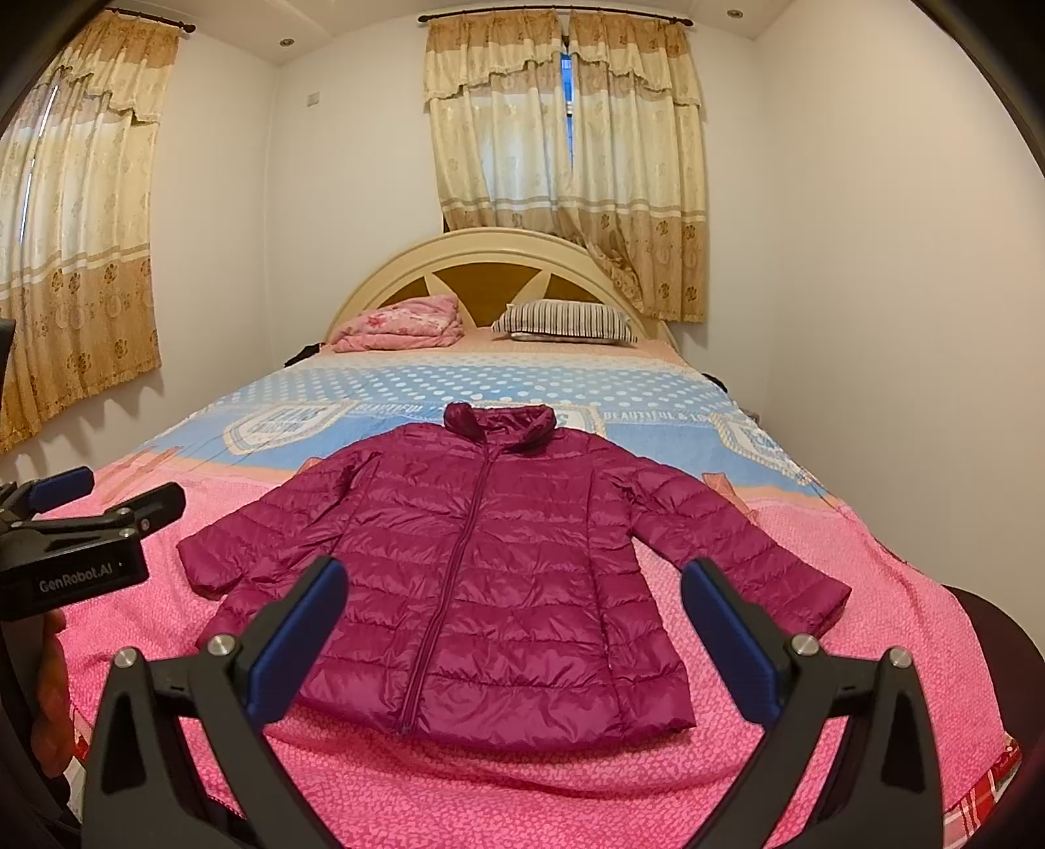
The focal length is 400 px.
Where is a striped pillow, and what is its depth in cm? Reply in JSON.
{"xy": [546, 319], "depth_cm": 168.2}
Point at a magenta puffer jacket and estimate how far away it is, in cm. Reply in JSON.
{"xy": [502, 620], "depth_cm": 33.2}
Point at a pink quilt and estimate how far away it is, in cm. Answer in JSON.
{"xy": [415, 322], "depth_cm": 164.1}
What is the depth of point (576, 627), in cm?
32.0
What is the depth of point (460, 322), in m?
1.995
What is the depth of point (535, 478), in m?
0.578
